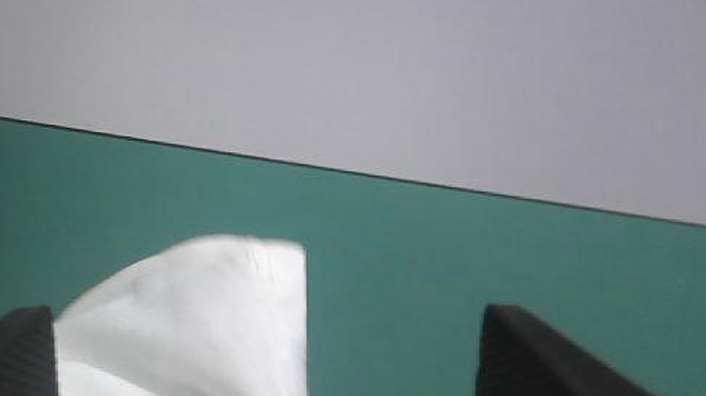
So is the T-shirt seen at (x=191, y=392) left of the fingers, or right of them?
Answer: left
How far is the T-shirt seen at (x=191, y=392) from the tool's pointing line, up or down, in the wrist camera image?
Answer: 4.1 inches down
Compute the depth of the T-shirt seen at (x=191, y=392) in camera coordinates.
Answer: 10.7 inches
